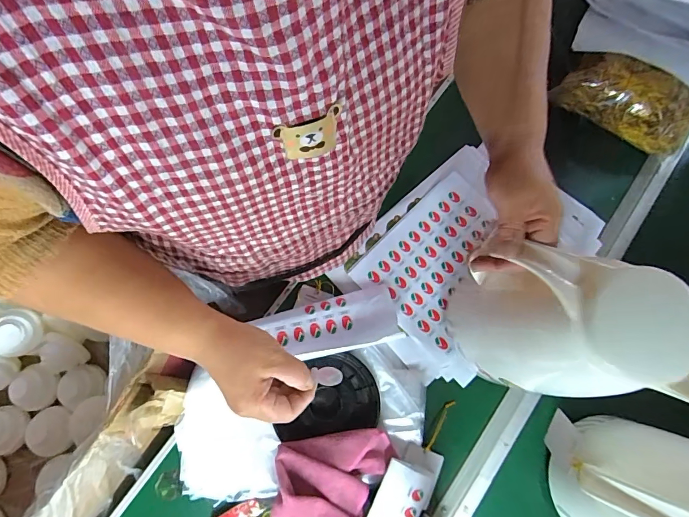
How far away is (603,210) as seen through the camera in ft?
2.003

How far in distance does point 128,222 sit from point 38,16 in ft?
0.419

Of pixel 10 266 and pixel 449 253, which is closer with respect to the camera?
pixel 10 266

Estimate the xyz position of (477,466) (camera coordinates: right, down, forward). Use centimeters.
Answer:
(17.4, 27.4, 52.2)

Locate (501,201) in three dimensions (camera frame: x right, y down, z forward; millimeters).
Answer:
(143, -52, 365)

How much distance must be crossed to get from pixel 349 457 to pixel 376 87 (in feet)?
1.405

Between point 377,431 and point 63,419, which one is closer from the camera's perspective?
point 377,431

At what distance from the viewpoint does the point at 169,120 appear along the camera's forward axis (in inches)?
8.20

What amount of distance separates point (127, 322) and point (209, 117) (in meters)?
0.190

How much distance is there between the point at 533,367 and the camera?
1.321 ft

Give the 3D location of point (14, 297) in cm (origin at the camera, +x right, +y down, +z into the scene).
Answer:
(-26.2, 3.1, 30.3)

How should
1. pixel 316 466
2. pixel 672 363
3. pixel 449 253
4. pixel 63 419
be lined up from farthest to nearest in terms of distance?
pixel 63 419 > pixel 449 253 > pixel 316 466 > pixel 672 363

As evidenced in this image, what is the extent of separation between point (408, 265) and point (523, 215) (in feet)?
0.796

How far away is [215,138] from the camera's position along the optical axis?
229 mm

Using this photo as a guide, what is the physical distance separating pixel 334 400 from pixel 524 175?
358mm

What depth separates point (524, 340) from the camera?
41.9cm

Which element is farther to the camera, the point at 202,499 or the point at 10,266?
the point at 202,499

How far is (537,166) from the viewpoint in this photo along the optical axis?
0.356m

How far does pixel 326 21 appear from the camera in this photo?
20.3 centimetres

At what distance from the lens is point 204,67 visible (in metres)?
0.201

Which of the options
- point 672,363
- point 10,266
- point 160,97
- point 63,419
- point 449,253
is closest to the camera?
point 160,97

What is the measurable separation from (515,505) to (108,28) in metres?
0.760

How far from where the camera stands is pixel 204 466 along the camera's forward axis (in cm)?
50.8
